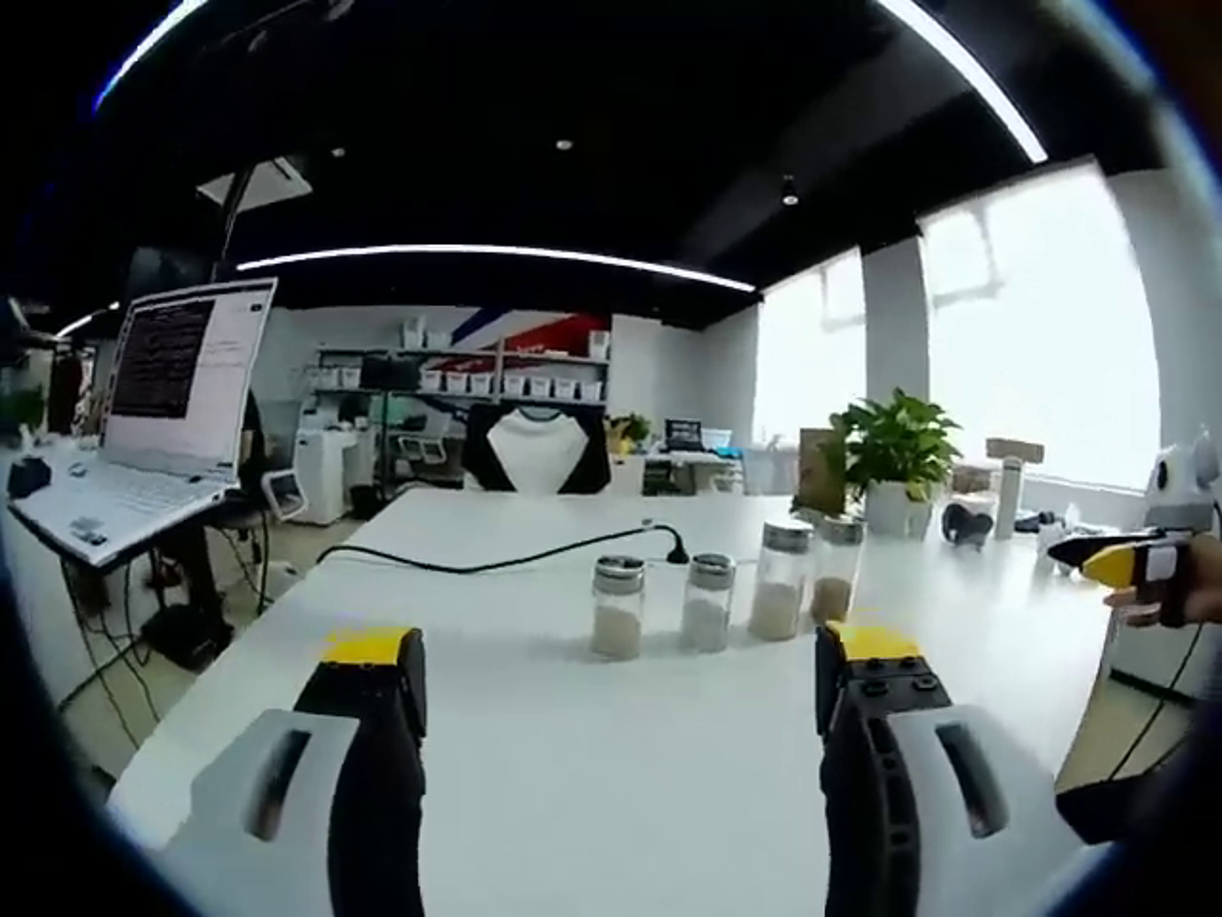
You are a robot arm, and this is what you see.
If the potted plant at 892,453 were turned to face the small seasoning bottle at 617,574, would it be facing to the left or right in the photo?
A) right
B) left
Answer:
B)
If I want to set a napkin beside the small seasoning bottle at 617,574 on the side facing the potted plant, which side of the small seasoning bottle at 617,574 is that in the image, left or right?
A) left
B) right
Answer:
B)
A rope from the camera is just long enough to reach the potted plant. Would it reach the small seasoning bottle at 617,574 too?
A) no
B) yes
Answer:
B)
